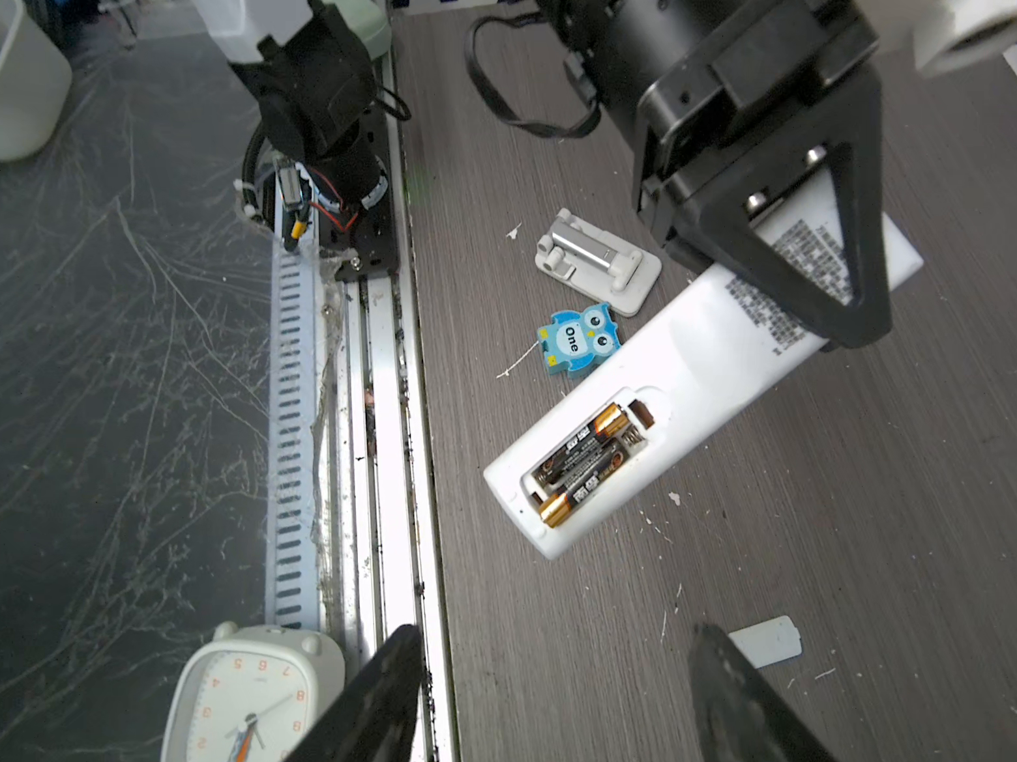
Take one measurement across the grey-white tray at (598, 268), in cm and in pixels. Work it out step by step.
True size ~ 11.0 cm
Opposite edges: (544, 235), (649, 291)
Size in pixels = sqrt((649 - 544)**2 + (291 - 235)**2) = 119 px
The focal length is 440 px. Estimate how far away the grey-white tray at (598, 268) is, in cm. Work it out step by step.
Depth = focal length * true size / size in pixels = 440 * 11.0 / 119 = 40.7 cm
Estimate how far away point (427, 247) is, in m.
0.434
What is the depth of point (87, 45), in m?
0.515
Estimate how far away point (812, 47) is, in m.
0.120
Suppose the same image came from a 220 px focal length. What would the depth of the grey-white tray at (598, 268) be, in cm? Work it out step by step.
Depth = focal length * true size / size in pixels = 220 * 11.0 / 119 = 20.3 cm
